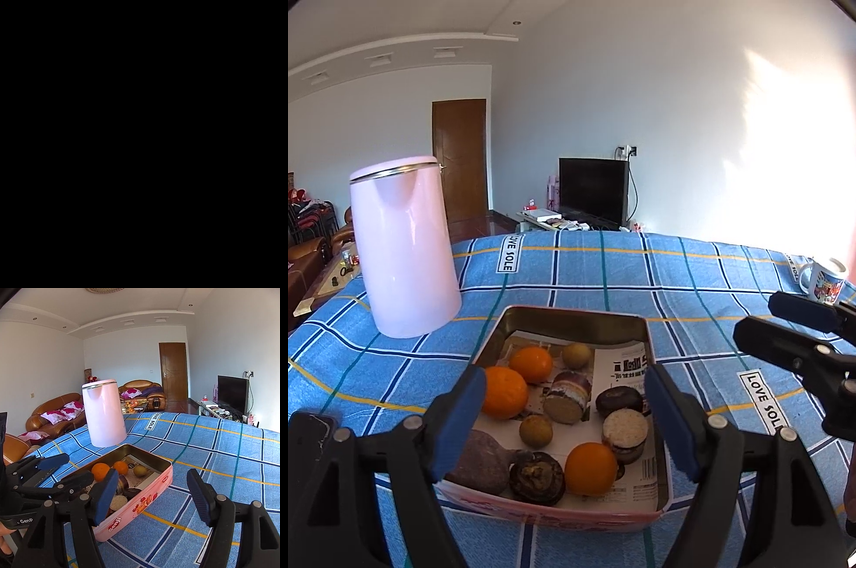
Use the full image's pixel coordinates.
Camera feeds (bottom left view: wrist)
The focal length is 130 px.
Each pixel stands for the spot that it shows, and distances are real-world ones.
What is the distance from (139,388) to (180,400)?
1540 mm

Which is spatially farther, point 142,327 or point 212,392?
point 142,327

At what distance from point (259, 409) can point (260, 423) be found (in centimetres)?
16.2

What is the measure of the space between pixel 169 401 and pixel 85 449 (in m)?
4.12

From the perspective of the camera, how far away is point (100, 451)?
0.41 metres

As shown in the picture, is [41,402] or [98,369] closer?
[41,402]

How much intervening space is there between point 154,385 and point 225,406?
2448 millimetres

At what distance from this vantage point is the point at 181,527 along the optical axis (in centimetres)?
15.4

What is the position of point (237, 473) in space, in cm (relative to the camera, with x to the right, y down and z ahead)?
(22.1, 10.2, 23.0)

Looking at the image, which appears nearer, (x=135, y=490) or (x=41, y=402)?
(x=135, y=490)

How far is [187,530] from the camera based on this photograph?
0.476 feet

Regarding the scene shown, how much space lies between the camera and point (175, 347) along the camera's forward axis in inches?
143.03

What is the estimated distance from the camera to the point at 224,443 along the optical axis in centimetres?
31.8

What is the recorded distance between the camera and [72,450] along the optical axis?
0.43 metres

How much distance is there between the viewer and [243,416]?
113.0 cm

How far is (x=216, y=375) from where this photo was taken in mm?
2106

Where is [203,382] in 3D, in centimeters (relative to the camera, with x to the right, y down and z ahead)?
(152.3, -114.2, 282.0)
